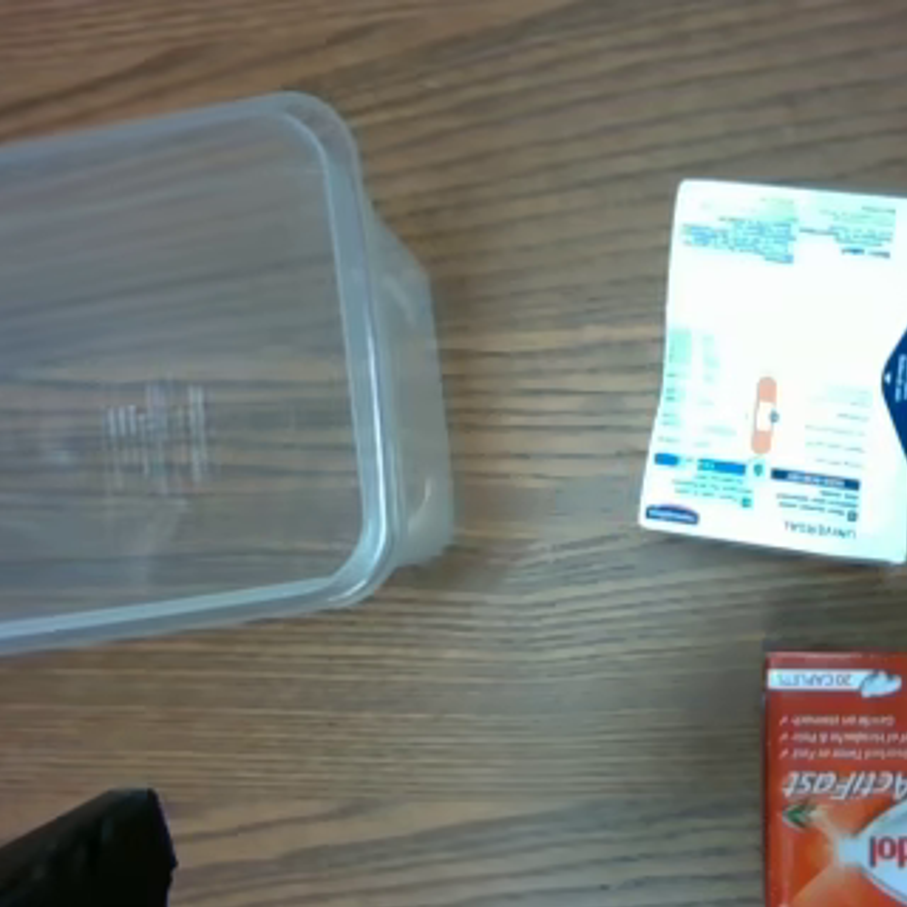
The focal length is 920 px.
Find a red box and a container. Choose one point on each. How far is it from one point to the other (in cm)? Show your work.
Red box: at (888, 874), depth ≈ 27.1 cm
Container: at (69, 381), depth ≈ 34.7 cm
Offset in the image plane ≈ 32.6 cm
Depth offset = 34.7 - 27.1 = 7.6 cm
Total distance = √(offset in the image plane² + depth offset²) = √(32.6² + 7.6²) = 33.5 cm
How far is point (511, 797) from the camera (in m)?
0.319
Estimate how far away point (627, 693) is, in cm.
31.5
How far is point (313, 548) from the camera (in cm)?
33.2
